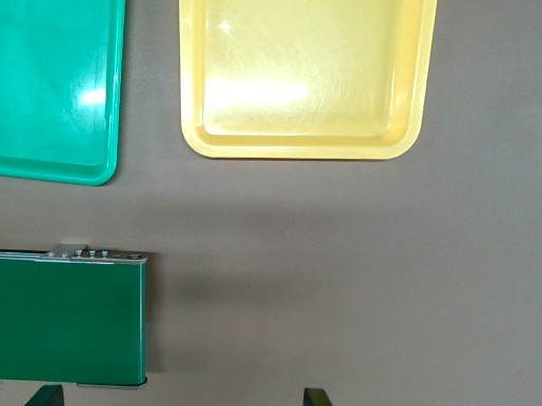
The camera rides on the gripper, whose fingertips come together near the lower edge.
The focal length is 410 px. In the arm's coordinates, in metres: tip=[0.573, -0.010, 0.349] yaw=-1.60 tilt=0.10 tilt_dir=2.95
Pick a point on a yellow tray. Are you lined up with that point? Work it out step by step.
Yellow tray: at (301, 75)
Spot straight below the gripper: (207, 238)
Error right in the picture: about 0.109 m
Error up in the picture: about 0.188 m
Picture right, in the arm's axes = (cos(yaw), sin(yaw)) = (cos(-1.60), sin(-1.60)) = (-0.029, -1.000)
Picture up, in the arm's axes = (-sin(yaw), cos(yaw)) = (1.000, -0.029)
Move = error right * picture right + error up * picture up = 0.109 * (-0.029, -1.000) + 0.188 * (1.000, -0.029) = (0.185, -0.114) m
Target = tip + move = (0.573, -0.010) + (0.185, -0.114) = (0.758, -0.124) m
Distance to move = sqrt(0.185^2 + (-0.114)^2) = 0.217 m
Lined up (within 0.02 m)? 0.217 >= 0.02, so no
